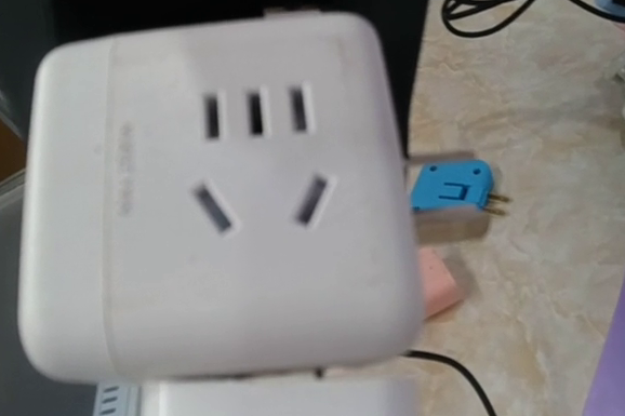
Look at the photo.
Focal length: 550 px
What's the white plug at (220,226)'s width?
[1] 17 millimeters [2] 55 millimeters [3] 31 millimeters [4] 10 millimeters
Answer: 2
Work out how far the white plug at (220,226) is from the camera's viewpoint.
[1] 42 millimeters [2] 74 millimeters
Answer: 2
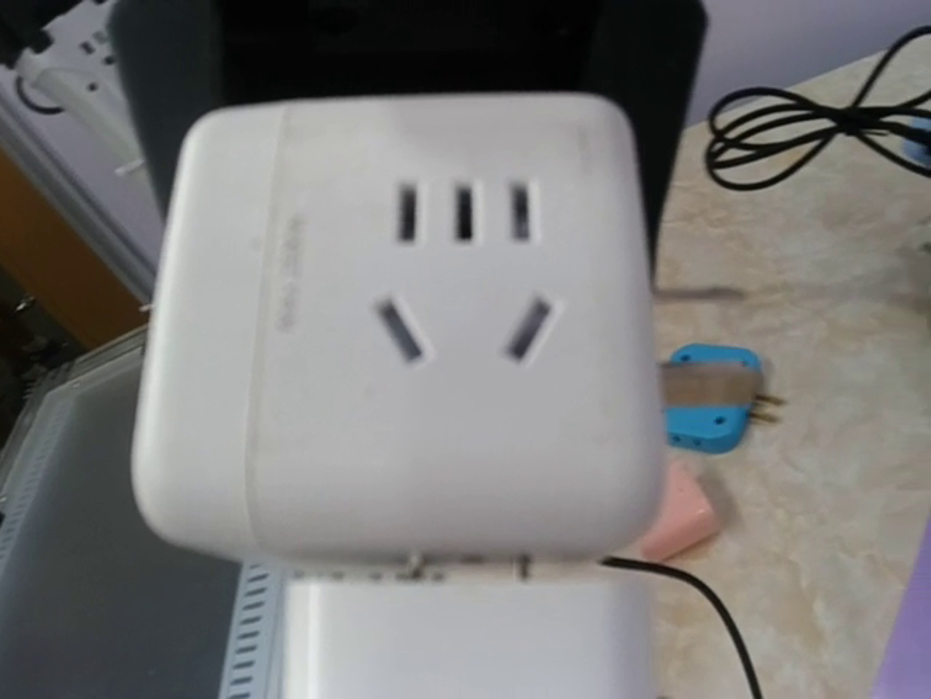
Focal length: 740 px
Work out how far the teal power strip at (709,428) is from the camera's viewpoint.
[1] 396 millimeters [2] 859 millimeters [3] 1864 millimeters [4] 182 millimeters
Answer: 1
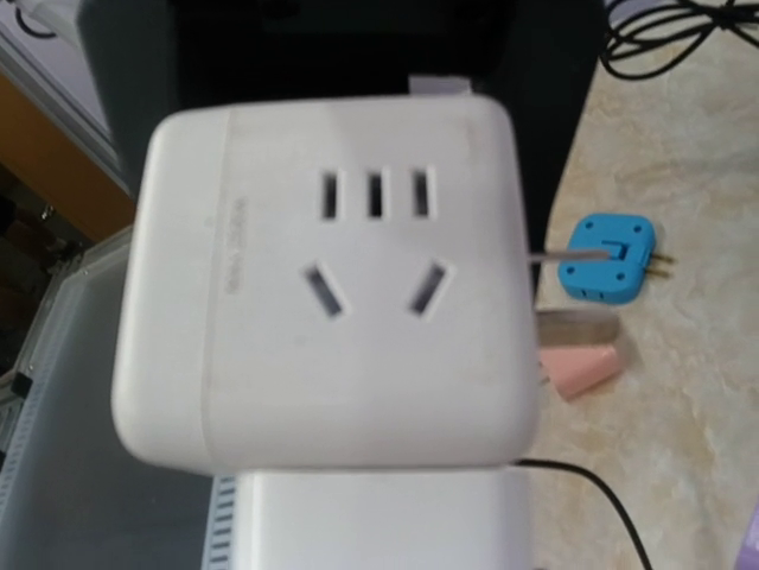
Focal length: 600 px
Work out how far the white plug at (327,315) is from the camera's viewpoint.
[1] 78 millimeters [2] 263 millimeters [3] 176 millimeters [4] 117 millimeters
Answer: 1
